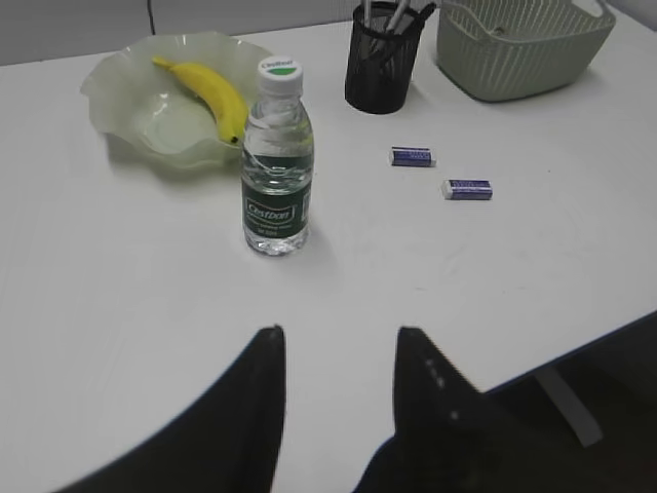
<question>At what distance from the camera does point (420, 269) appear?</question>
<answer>about 0.454m</answer>
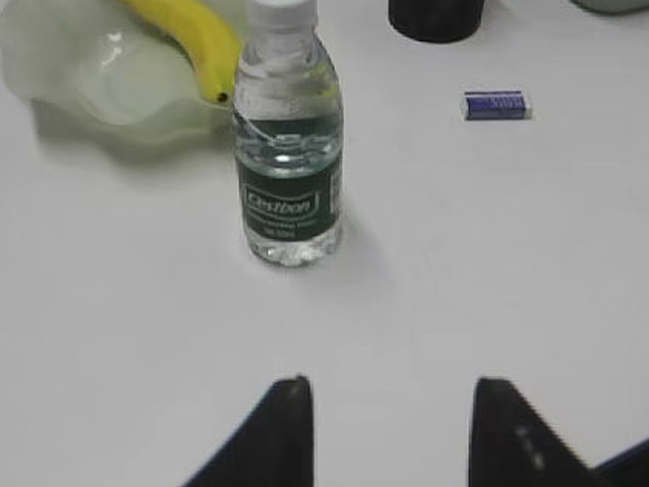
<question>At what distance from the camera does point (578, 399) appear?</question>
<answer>about 0.391m</answer>
